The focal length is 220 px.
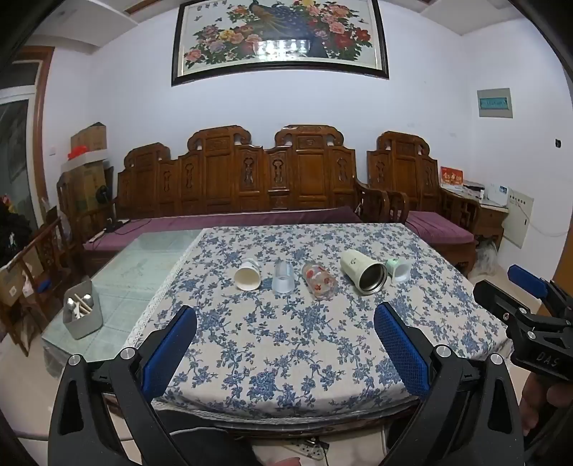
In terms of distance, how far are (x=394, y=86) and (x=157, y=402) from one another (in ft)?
7.413

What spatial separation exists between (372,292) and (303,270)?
0.197 meters

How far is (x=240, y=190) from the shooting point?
1.617m

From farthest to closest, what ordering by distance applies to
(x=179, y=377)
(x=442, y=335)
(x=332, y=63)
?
(x=332, y=63), (x=442, y=335), (x=179, y=377)

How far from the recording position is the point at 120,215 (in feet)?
5.355

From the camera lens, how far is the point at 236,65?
4.222 ft

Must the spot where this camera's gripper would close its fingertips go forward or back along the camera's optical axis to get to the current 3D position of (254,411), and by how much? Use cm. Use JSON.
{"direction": "forward", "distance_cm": 16.9}

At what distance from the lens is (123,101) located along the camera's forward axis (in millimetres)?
1329

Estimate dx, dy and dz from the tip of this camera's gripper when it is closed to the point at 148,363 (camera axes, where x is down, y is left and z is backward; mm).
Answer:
(12, 53, 67)

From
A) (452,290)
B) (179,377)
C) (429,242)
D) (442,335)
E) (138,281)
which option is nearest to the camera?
(179,377)

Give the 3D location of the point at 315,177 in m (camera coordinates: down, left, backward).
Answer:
(-0.496, -0.222, -1.593)

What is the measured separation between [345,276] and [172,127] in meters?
1.774

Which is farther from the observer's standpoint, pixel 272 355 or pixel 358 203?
pixel 358 203

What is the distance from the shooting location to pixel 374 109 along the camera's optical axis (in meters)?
1.433

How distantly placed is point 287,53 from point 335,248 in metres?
1.584

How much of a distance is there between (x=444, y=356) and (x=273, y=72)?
1.873m

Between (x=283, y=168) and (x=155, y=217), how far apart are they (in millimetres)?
1145

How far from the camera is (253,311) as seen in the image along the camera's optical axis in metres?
0.502

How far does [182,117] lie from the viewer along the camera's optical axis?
1.456m

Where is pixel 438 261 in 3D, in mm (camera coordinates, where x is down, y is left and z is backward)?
(67, -559, -669)

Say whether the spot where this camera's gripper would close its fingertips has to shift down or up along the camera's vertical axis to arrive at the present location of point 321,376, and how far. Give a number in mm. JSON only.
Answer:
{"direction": "down", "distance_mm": 202}

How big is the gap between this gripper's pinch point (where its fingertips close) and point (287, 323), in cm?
36.4

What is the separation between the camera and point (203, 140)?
1520 millimetres

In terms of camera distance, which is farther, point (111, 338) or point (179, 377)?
point (111, 338)

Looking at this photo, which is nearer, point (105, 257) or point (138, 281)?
point (138, 281)

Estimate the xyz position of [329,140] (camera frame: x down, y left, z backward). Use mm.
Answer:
(-796, -335, -1556)

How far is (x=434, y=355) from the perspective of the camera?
64 mm
